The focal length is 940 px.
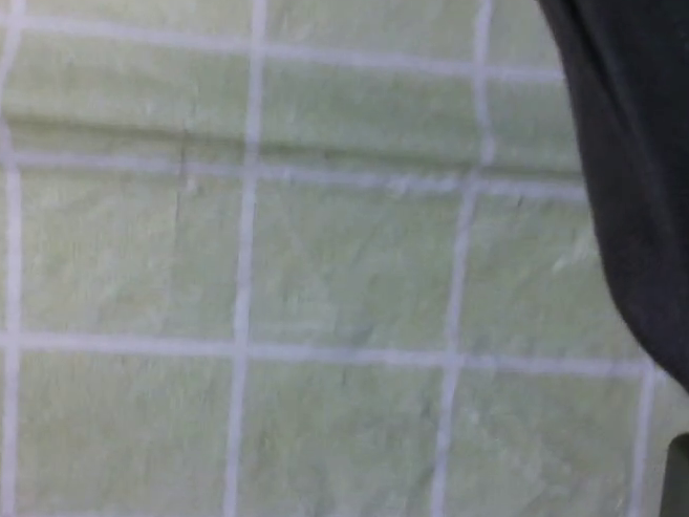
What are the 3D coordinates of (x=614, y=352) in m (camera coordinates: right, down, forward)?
(0.062, 0.022, 0.217)

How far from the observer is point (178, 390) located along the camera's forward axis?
8.25 inches

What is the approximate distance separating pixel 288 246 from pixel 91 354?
0.158ft

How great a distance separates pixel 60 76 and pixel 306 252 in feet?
0.202

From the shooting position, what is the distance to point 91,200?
0.662ft

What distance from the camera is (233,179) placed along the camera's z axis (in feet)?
0.668

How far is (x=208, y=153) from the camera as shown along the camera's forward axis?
0.662ft

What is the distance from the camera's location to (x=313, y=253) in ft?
0.680

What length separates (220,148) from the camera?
202 millimetres

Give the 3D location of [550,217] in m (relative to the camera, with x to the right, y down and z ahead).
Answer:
(0.046, -0.009, 0.211)

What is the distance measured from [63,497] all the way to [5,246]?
2.22 inches

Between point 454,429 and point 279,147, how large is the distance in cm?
7.5

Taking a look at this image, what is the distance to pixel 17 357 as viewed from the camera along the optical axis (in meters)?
0.206

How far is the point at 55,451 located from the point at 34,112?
73mm

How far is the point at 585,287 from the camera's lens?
0.214 m

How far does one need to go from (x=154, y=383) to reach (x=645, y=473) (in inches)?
4.57

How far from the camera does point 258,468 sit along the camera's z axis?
0.701ft

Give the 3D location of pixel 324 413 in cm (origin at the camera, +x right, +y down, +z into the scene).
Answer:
(-0.4, 3.5, 21.3)
